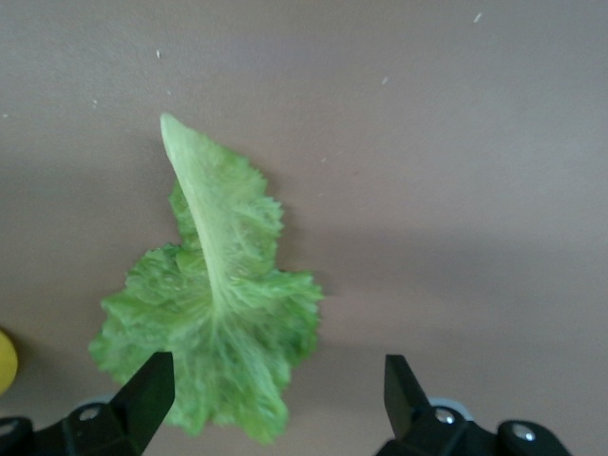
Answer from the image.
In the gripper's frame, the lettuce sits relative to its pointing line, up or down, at 2 cm up.
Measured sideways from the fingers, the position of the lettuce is 4 cm to the left.
